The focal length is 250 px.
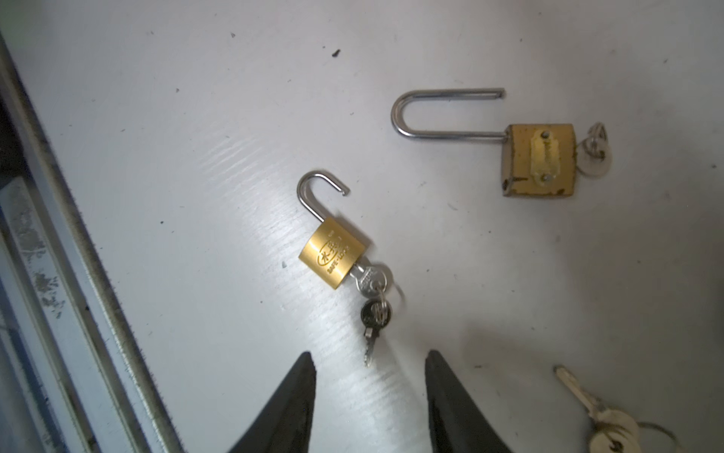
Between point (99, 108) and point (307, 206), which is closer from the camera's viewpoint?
point (307, 206)

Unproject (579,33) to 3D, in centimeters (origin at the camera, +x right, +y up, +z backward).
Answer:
(10.2, 8.5, -11.3)

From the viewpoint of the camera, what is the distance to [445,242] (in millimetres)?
123

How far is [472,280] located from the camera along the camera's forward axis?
12.0cm

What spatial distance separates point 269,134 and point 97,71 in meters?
0.122

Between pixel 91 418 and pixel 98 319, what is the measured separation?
0.176 feet

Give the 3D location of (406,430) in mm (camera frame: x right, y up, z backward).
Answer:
(22, -93, -125)

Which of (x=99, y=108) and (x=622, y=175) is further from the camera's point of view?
(x=99, y=108)

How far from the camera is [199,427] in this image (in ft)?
0.479

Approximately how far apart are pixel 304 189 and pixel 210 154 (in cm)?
6.0

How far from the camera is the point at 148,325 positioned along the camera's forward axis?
153 mm

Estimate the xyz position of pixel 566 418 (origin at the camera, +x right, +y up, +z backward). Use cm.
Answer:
(9.2, -8.1, -11.3)

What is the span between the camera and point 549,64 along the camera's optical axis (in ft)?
0.378

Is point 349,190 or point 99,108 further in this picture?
point 99,108

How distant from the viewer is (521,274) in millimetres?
117

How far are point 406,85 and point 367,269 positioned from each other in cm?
8.9

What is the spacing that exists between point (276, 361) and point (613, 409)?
0.519 ft

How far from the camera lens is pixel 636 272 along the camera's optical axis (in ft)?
0.355

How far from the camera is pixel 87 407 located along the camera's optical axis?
15.7cm

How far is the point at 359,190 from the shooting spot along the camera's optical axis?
13.0 cm

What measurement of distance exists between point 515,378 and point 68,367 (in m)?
0.249
